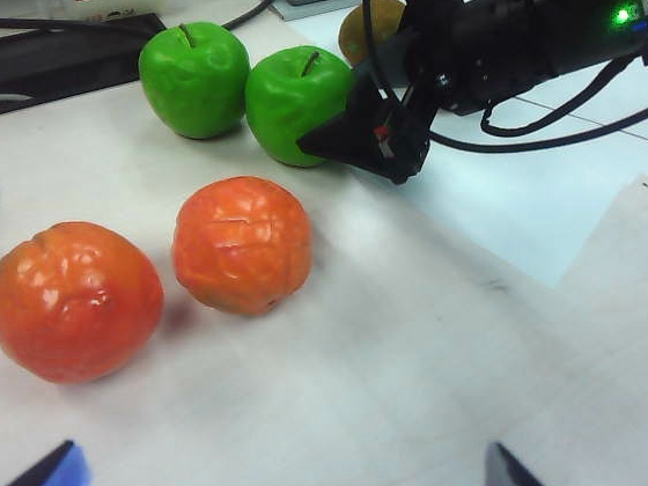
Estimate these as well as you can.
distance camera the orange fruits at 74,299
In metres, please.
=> around 0.229 m
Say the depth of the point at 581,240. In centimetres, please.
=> around 36.4 cm
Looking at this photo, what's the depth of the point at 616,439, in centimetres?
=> around 27.5 cm
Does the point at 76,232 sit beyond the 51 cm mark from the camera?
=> nope
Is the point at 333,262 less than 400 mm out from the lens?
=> yep
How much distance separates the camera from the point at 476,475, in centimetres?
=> around 25.9 cm
